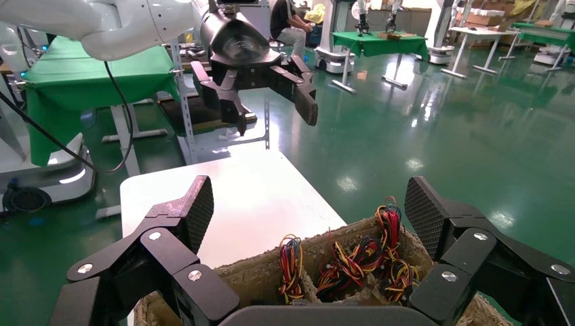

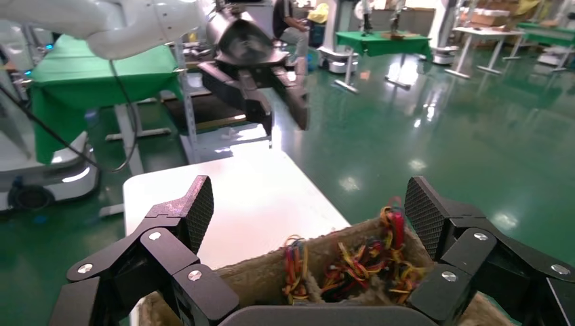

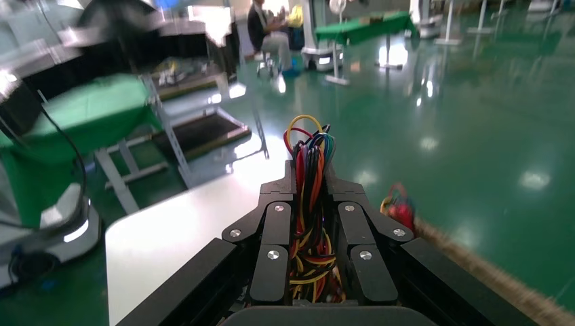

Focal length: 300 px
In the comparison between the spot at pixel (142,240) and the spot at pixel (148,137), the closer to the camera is the spot at pixel (142,240).
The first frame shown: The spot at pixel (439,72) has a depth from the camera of 4.89 m.
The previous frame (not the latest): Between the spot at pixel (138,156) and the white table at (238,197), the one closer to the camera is the white table at (238,197).
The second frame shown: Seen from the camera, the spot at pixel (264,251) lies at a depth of 0.78 m.
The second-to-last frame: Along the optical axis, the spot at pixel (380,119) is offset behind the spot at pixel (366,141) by 0.44 m.
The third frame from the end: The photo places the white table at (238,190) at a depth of 0.98 m.
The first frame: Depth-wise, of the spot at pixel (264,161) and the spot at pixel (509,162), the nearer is the spot at pixel (264,161).
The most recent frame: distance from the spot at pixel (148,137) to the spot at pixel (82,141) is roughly 2.02 m
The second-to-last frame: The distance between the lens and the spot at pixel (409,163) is 2.50 m.
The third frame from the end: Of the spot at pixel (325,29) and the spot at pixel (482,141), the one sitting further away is the spot at pixel (325,29).
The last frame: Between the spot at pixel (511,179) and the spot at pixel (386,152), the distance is 0.82 m.
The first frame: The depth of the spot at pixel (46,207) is 1.76 m.
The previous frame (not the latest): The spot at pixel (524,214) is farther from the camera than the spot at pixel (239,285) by 1.63 m.
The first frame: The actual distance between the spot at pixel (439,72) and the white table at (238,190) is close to 5.01 m.
